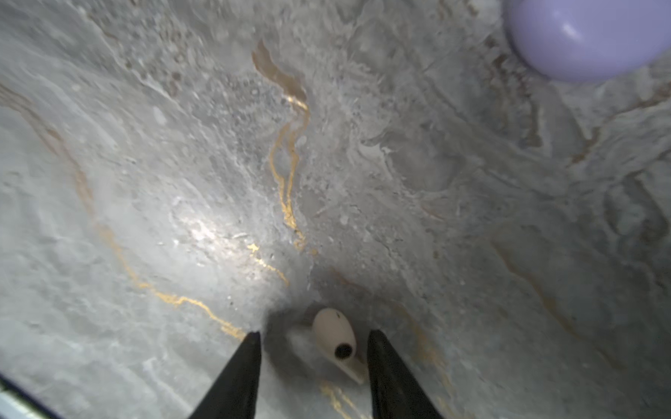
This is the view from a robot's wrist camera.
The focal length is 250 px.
In this image, the depth of the table at x=142, y=159 is roughly 9.4 cm.
Straight-line distance, the cream-beige earbud at x=333, y=337 to the table at x=142, y=159: 9.8 cm.
From pixel x=377, y=169 to pixel x=242, y=60 it is 6.4 cm.
The camera is separated from the cream-beige earbud at x=333, y=337 by 9.4 cm.
Pixel x=377, y=169 has a depth from the camera of 9.7 cm.
The nearer to the camera, of pixel x=529, y=312 and pixel x=599, y=36, is pixel x=599, y=36.
The estimated depth of pixel x=242, y=60 from the camera is 9.2 cm.
